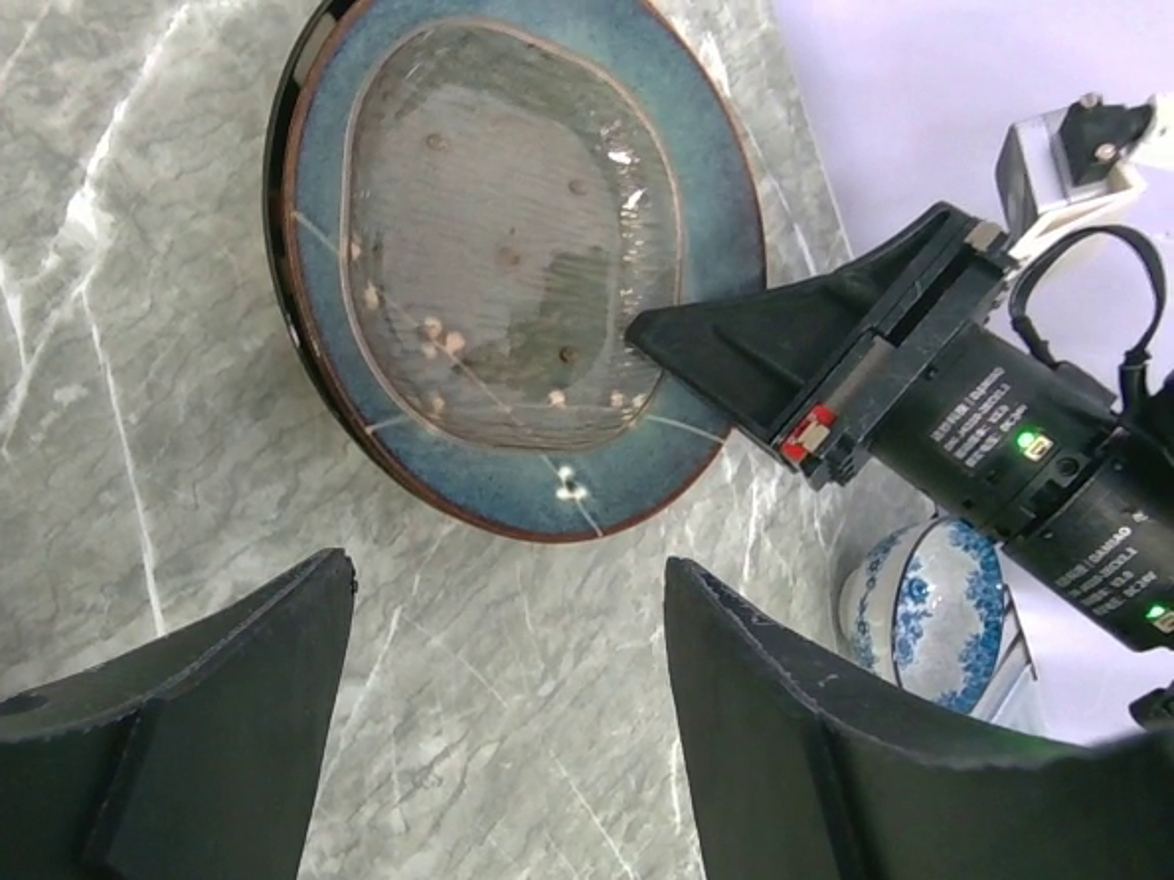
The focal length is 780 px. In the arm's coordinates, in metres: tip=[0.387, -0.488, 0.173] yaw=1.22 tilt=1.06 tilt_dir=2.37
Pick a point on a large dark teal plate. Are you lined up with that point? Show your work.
Large dark teal plate: at (534, 489)
Spot straight below the gripper: (273, 543)
Offset right in the picture ≈ 0.082 m
Offset up in the picture ≈ 0.020 m
Picture right, in the arm's axes = (cos(yaw), sin(yaw)) = (cos(1.22), sin(1.22)) = (0.344, 0.939)
Picture up, in the arm's axes = (-sin(yaw), cos(yaw)) = (-0.939, 0.344)
Move = offset right * picture right + offset up * picture up = 0.082 * (0.344, 0.939) + 0.020 * (-0.939, 0.344) = (0.009, 0.084) m
Goal = tip + move = (0.387, -0.488) + (0.009, 0.084) = (0.396, -0.404) m
Distance to move = sqrt(0.009^2 + 0.084^2) = 0.084 m
Lined up (within 0.02 m)? 0.084 >= 0.02, so no
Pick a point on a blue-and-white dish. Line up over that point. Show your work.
Blue-and-white dish: at (922, 604)
Spot straight below the gripper: (273, 543)
Offset right in the picture ≈ 0.392 m
Offset up in the picture ≈ -0.043 m
Picture right, in the arm's axes = (cos(yaw), sin(yaw)) = (cos(1.22), sin(1.22)) = (0.344, 0.939)
Picture up, in the arm's axes = (-sin(yaw), cos(yaw)) = (-0.939, 0.344)
Move = offset right * picture right + offset up * picture up = 0.392 * (0.344, 0.939) + (-0.043) * (-0.939, 0.344) = (0.175, 0.353) m
Goal = tip + move = (0.387, -0.488) + (0.175, 0.353) = (0.562, -0.135) m
Distance to move = sqrt(0.175^2 + 0.353^2) = 0.394 m
Lined up before the move (within 0.02 m)? 0.394 >= 0.02, so no
